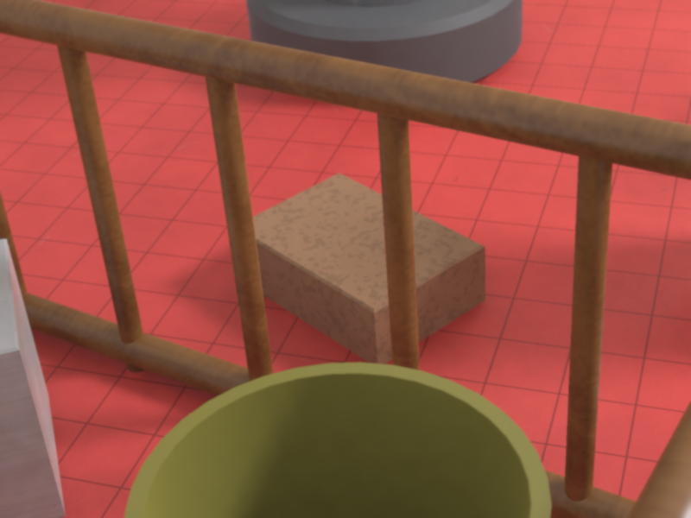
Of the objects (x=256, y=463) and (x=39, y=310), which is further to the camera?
(x=39, y=310)

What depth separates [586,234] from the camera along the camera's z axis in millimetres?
267

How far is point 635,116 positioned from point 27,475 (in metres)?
0.183

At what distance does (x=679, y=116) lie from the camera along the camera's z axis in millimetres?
502

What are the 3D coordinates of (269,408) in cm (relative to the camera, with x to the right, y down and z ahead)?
(-1.3, 2.6, 21.3)

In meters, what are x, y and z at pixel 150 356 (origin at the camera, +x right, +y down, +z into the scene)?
(-0.060, 0.030, 0.376)

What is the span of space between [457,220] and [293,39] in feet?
0.421

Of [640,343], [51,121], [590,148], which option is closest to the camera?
[590,148]

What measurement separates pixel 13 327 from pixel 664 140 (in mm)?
167

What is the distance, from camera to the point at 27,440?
31.8cm

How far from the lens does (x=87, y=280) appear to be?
432mm

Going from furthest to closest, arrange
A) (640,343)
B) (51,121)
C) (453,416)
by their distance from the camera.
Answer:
(51,121), (640,343), (453,416)

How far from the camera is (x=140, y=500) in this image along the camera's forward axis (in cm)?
19.0

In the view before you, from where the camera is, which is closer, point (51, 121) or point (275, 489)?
point (275, 489)

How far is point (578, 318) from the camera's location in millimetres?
281

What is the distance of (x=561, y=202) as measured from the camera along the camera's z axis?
453 millimetres

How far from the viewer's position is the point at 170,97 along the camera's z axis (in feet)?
1.804

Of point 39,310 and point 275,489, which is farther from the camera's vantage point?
point 39,310

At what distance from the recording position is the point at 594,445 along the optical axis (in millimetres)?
303

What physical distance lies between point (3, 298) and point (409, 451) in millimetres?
147

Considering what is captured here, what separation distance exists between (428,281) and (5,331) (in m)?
0.133

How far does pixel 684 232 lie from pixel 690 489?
0.920 ft

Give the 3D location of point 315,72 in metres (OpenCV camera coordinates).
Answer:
(-0.007, -0.043, 0.283)
